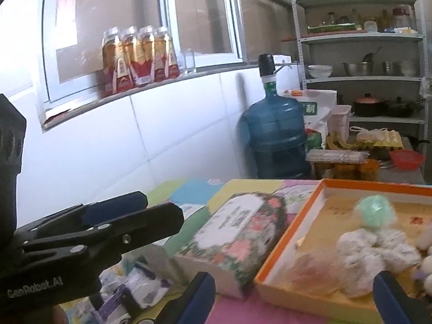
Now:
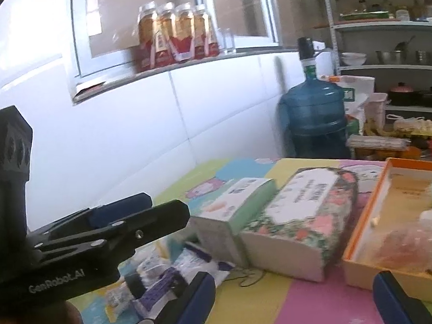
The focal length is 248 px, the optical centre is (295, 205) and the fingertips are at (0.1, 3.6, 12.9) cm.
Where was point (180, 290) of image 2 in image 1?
[127, 303]
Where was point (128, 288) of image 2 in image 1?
[90, 301]
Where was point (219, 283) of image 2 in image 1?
[161, 298]
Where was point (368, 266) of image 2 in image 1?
[275, 287]
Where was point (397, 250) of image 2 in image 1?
[302, 273]
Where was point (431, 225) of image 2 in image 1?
[349, 246]
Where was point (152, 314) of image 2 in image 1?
out of view
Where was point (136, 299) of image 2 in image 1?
[95, 311]
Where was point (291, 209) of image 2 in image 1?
[214, 235]
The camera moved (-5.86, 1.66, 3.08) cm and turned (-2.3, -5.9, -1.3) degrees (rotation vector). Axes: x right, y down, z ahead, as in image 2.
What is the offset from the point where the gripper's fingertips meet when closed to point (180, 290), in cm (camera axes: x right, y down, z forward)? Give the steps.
Match in image 1: (127, 303)
Lens distortion: too large to triangulate
Depth by eye: about 21.0 cm
Right of the camera: about -11.1 cm
Down from the camera: about 8.1 cm
Offset = (right, down, depth) - fingertips = (-11.1, 8.1, 21.0) - (0.1, 3.6, 12.9) = (-11.2, 4.5, 8.1) cm
Between the fingers? no
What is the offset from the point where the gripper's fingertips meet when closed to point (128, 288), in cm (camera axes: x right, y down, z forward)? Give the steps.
Match in image 1: (90, 301)
Lens distortion: too large to triangulate
Depth by eye: about 22.6 cm
Right of the camera: about -19.3 cm
Down from the camera: about 9.6 cm
Offset = (right, down, depth) - fingertips = (-19.3, 9.6, 22.6) - (0.1, 3.6, 12.9) = (-19.4, 6.0, 9.7) cm
Between the fingers? no
